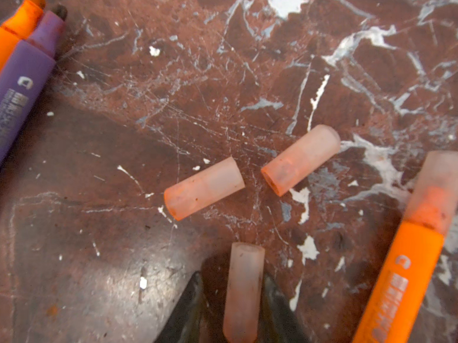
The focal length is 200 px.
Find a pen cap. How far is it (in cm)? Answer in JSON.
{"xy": [446, 168], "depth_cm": 9.0}
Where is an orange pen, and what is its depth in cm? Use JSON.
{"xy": [399, 290], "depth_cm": 8.5}
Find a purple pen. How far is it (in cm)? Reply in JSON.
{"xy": [6, 101], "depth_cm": 9.7}
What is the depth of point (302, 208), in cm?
10.1
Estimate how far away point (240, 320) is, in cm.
8.5
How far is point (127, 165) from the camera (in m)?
0.10
